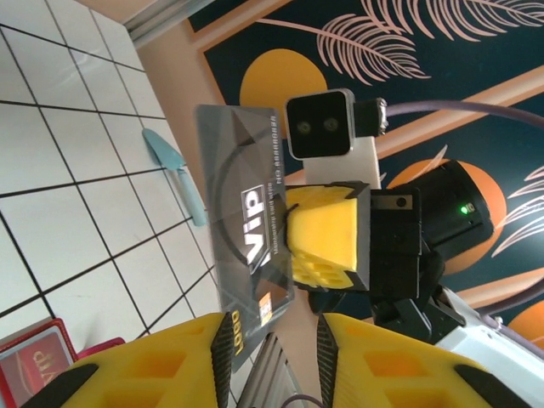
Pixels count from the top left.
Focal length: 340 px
Measured from the camera, the point at (498, 53) is 58 cm away.
The dark plastic VIP credit card at (238, 188) sits 11 cm from the camera.
The point at (308, 186) is at a depth of 20 cm.
Relative to the camera, the point at (71, 209) sits at a depth of 38 cm.
distance from the point at (416, 12) to the dark plastic VIP credit card at (238, 188) is roughly 66 cm
From where the picture was taken, the point at (327, 289) is about 20 cm away.
The camera is separated from the point at (345, 99) by 21 cm.
The distance from the camera to the point at (454, 34) comes out to 59 cm.
